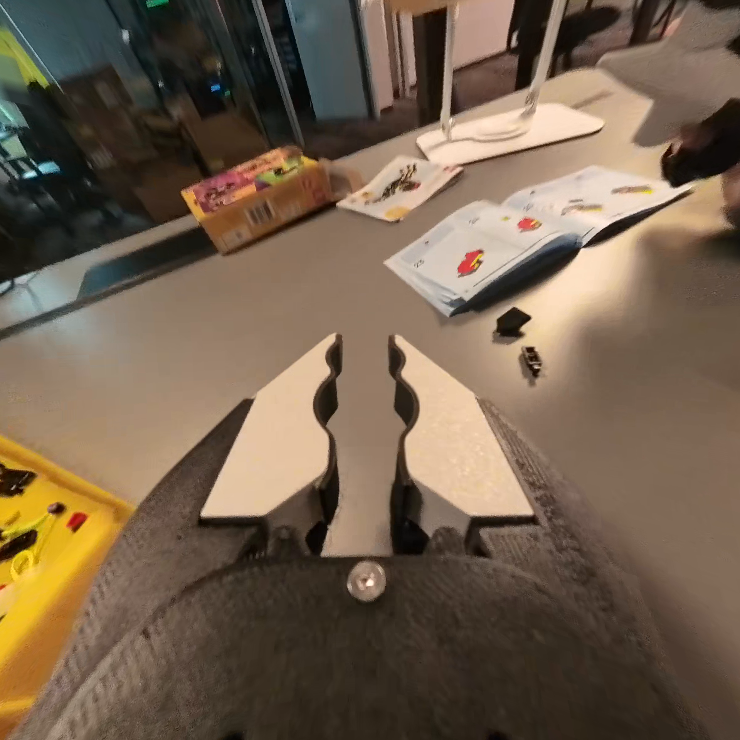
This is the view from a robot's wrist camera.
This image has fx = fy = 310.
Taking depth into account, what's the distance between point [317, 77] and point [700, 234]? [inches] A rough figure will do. 193 inches.
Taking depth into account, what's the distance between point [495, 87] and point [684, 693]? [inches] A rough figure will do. 168 inches.
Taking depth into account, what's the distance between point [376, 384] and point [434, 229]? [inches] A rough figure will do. 7 inches.
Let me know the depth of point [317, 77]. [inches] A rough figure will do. 145 inches.
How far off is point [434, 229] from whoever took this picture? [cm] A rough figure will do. 30 centimeters.
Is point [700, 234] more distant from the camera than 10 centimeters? Yes.
